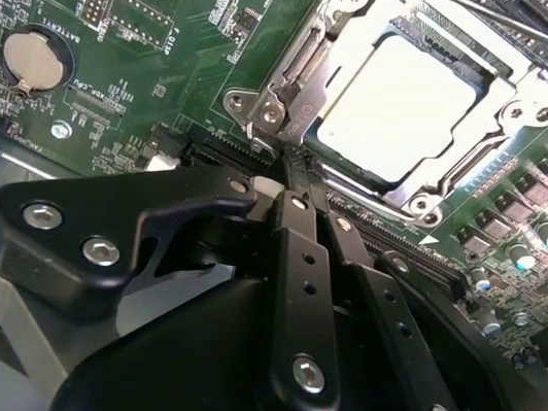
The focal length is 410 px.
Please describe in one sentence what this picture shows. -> A black mechanical gripper is positioned over a green circuit board that has a bright metallic processor in a socket, a round coin-cell battery and various small electronic components.
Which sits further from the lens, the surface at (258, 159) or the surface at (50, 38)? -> the surface at (258, 159)
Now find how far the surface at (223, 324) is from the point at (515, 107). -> 4.8 in
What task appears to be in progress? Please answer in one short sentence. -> The gripper appears to be working on a computer motherboard, near its processor socket.
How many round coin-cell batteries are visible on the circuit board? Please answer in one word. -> One
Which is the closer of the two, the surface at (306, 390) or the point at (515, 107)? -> the surface at (306, 390)
